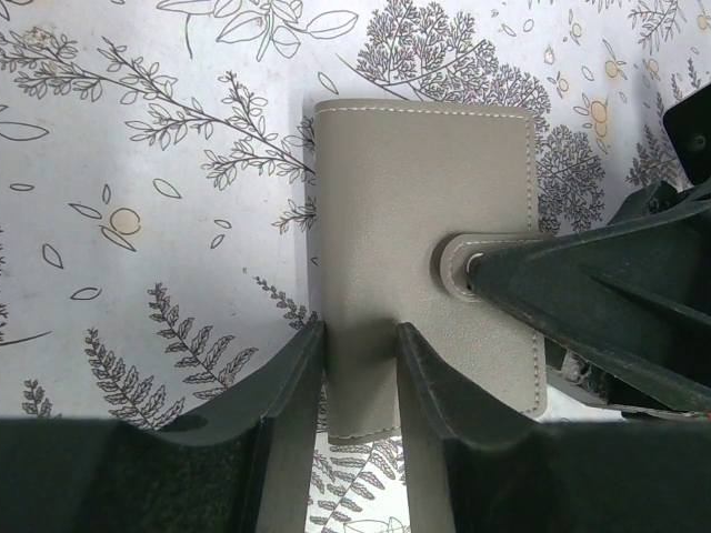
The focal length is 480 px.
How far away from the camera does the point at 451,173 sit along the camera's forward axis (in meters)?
0.16

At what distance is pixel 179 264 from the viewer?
13.5 cm

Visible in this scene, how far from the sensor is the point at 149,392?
130 millimetres

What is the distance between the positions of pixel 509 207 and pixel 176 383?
119 mm

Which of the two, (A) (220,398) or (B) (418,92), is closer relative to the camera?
(A) (220,398)

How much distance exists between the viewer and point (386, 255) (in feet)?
0.49

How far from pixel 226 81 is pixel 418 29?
7.5 cm

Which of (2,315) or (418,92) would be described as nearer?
(2,315)

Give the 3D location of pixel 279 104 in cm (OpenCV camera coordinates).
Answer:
(-2.4, -5.0, 14.9)

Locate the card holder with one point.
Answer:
[417, 189]

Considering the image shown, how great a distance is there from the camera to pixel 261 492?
0.06m

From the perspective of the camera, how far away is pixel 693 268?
14.9 centimetres

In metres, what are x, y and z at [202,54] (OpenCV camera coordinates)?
(-0.044, -0.061, 0.140)

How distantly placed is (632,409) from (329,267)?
123mm

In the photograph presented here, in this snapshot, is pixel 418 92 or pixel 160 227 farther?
pixel 418 92

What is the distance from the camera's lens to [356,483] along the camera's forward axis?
15.6cm

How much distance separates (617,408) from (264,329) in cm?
13.4

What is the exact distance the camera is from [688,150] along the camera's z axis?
0.22m
